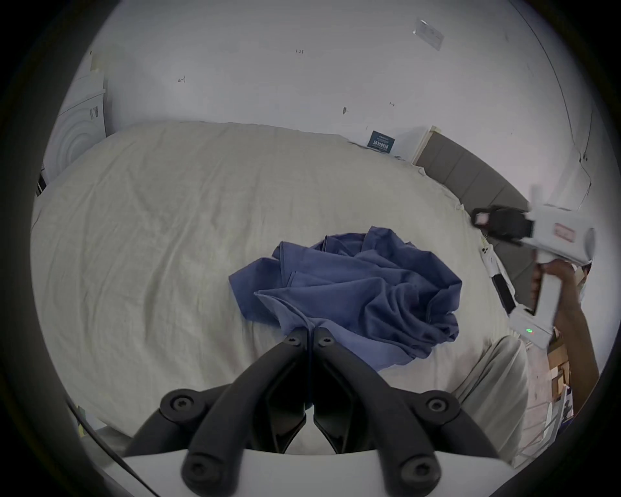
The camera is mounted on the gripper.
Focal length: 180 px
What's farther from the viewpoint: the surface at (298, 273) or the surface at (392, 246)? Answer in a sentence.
That's the surface at (392, 246).
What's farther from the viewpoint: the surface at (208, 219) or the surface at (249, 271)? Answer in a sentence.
That's the surface at (208, 219).
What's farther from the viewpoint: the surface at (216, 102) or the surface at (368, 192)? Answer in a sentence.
That's the surface at (216, 102).
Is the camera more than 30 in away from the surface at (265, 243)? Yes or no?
No.
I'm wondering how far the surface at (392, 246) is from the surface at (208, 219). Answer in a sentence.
They're about 13.4 in apart.
